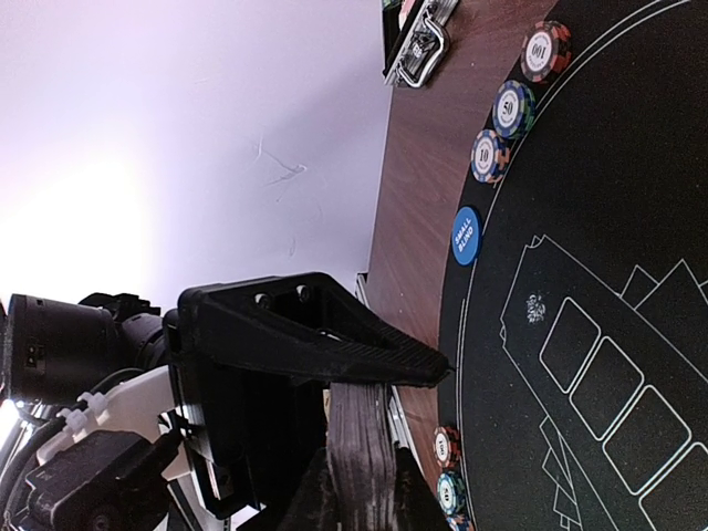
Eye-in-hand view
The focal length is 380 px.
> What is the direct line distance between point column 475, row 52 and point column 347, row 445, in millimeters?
Approximately 325 mm
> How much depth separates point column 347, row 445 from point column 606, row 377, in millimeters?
Approximately 70 mm
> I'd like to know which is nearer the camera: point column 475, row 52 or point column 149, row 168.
Point column 475, row 52
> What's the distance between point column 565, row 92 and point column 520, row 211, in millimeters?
Approximately 84 mm
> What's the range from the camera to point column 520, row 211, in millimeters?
Approximately 231 mm
